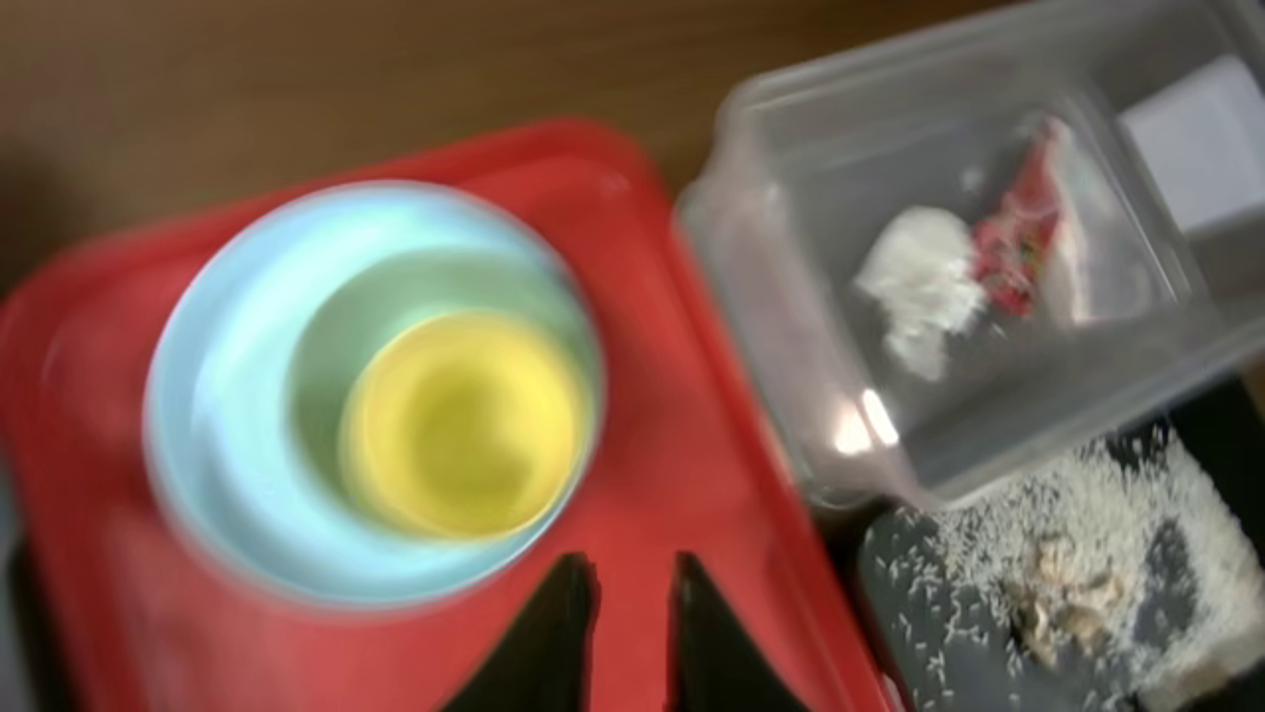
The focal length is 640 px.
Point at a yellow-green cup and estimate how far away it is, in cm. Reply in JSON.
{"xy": [465, 424], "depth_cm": 21.5}
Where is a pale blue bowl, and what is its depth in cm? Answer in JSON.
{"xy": [220, 436], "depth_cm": 27.1}
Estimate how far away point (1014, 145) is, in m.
0.397
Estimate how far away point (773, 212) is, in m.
0.246
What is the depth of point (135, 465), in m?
0.268
